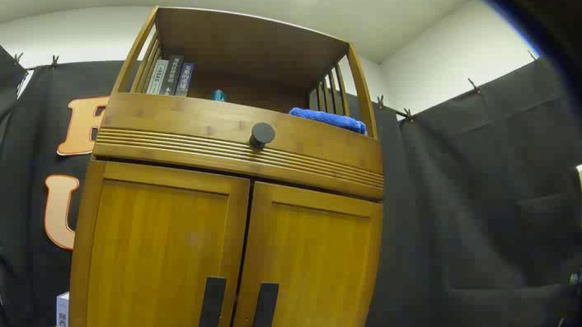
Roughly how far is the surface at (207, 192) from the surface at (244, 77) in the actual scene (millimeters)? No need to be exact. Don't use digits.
six hundred eighty-six millimetres
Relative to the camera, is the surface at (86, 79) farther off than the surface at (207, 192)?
yep
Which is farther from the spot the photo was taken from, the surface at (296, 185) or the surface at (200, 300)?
the surface at (296, 185)
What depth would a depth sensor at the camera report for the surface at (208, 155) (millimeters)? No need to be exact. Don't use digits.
four hundred twenty-one millimetres
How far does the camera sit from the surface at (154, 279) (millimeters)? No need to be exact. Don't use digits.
three hundred twenty-five millimetres
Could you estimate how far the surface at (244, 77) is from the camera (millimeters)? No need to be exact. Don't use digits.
nine hundred forty-one millimetres
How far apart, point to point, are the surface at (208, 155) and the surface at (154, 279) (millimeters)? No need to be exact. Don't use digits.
two hundred forty-eight millimetres
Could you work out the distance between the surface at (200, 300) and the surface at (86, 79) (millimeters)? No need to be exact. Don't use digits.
one thousand one hundred eighty-two millimetres
